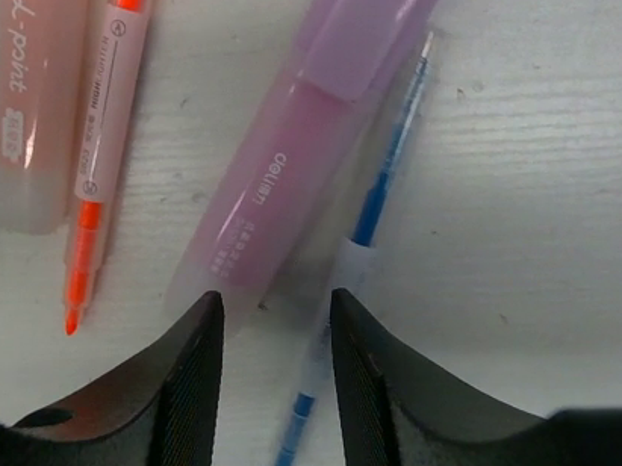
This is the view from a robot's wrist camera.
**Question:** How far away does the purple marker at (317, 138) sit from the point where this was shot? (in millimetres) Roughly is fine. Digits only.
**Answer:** 137

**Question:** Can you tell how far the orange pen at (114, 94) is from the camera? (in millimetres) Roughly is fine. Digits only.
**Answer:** 141

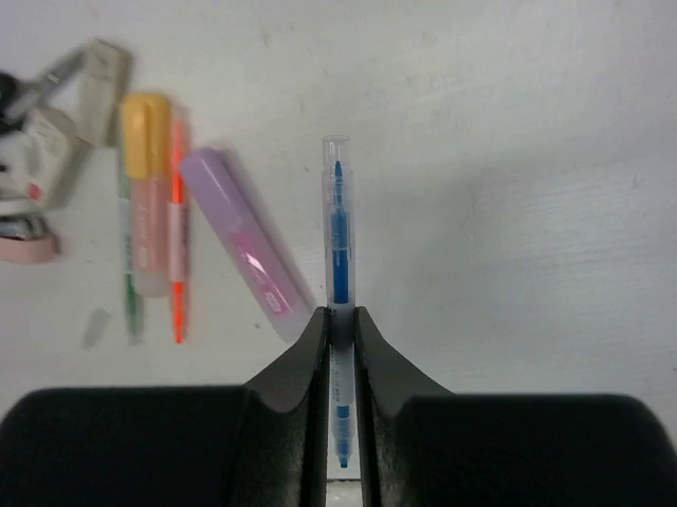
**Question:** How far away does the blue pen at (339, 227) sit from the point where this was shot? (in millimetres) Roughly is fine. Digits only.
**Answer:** 124

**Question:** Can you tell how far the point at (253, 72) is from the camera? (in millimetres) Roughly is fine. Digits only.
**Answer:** 214

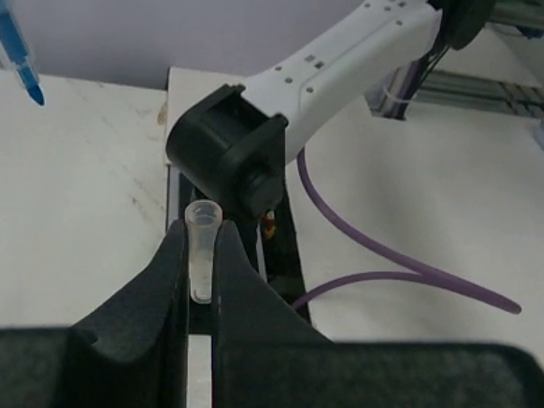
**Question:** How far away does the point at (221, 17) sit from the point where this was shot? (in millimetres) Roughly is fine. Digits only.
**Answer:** 657

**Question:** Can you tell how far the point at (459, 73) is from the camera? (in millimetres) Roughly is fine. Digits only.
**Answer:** 922

